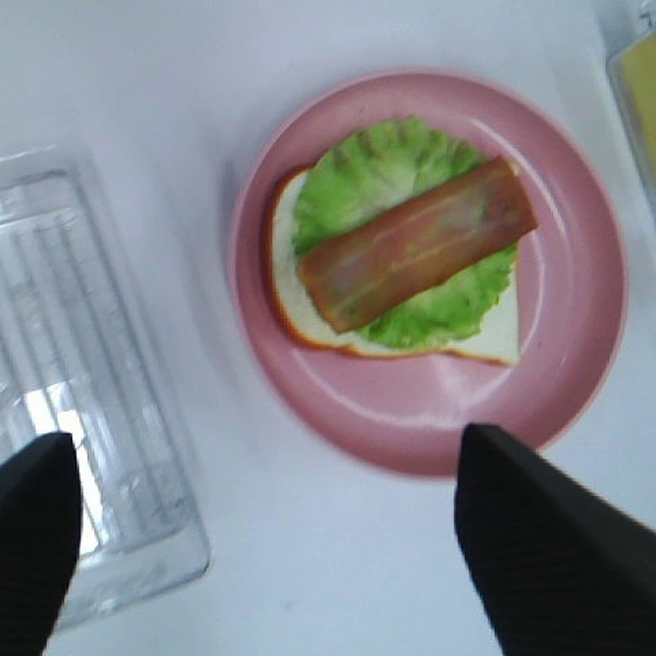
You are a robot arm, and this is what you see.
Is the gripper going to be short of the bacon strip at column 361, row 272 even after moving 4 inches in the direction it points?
Yep
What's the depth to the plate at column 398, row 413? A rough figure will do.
14 inches
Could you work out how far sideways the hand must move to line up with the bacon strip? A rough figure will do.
Right by 2 inches
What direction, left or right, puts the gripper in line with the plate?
Right
